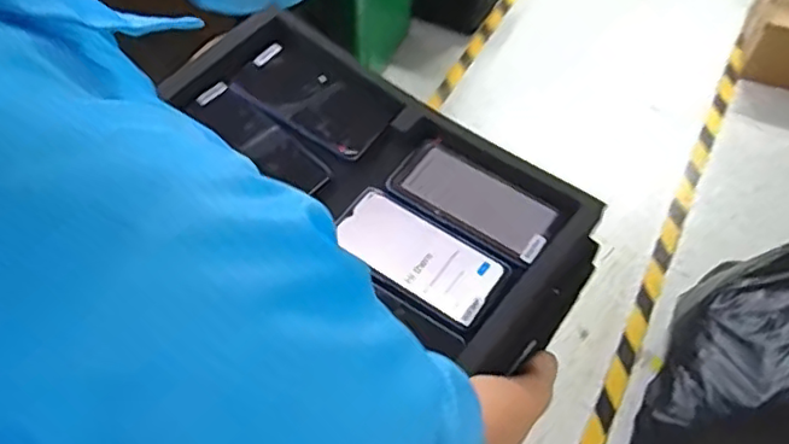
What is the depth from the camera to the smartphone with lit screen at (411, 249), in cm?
63.4
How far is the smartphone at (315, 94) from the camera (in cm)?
72.0
